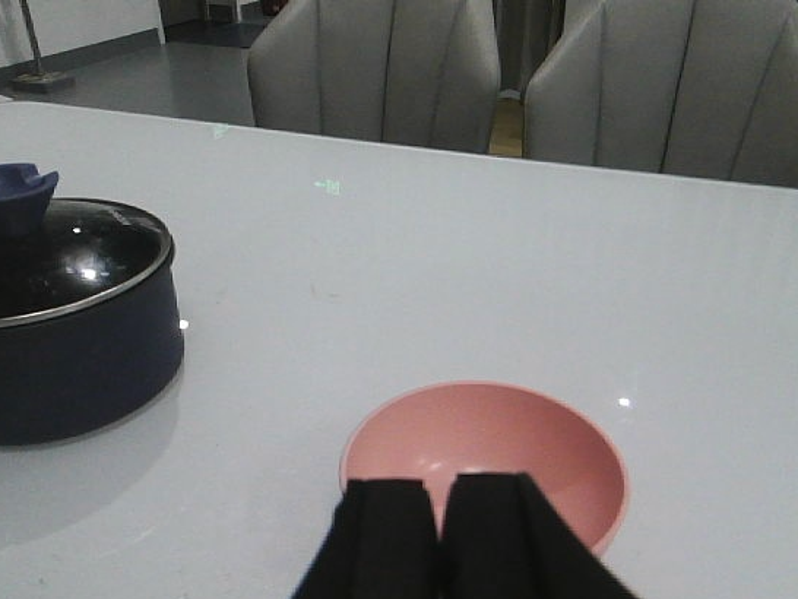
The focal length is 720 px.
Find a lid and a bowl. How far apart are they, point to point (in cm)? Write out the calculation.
Lid: pixel (91, 249), depth: about 44.2 cm
Bowl: pixel (437, 431), depth: about 39.6 cm
Offset in the image plane: about 23.5 cm
Depth offset = 44.2 - 39.6 = 4.6 cm
Distance = sqrt(offset in the image plane^2 + depth offset^2) = sqrt(23.5^2 + 4.6^2) = 23.9 cm
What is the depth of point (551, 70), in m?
1.16
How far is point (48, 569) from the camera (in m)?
0.35
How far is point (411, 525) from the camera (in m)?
0.10
